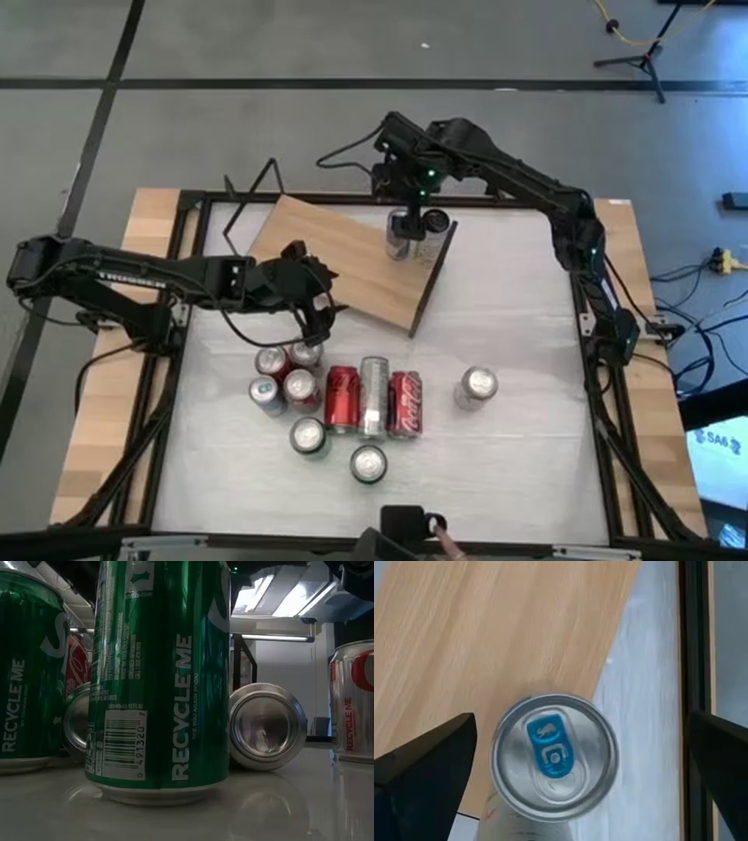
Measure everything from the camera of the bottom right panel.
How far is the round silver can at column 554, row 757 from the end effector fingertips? Looks like 1.9 cm.
